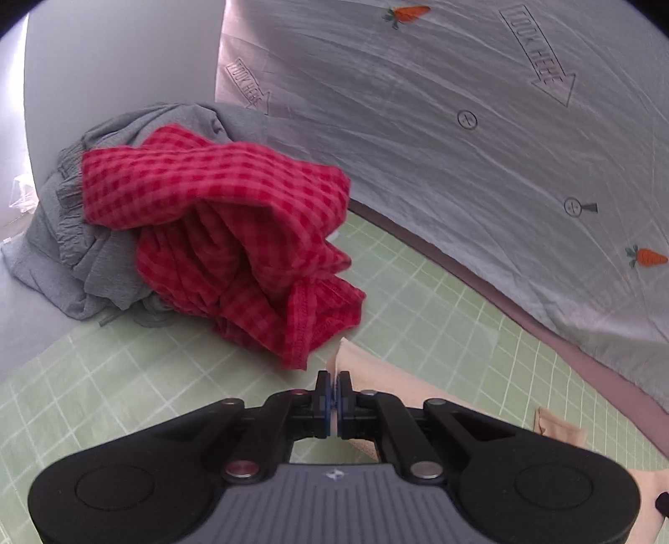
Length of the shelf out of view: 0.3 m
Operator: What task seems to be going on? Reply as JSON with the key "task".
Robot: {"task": "handling a pile of cloth items with a gripper"}
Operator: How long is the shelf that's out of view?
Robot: The shelf is 0.3 m long.
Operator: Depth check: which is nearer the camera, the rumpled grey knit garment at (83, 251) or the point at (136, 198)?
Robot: the point at (136, 198)
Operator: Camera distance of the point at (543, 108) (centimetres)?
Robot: approx. 27.2 cm
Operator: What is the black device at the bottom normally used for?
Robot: Gripping and picking up objects
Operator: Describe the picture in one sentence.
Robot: A black two-fingered gripper points toward a crumpled red checked cloth and a grey fabric item on a pale green gridded surface, with a silvery-grey printed sheet behind them.
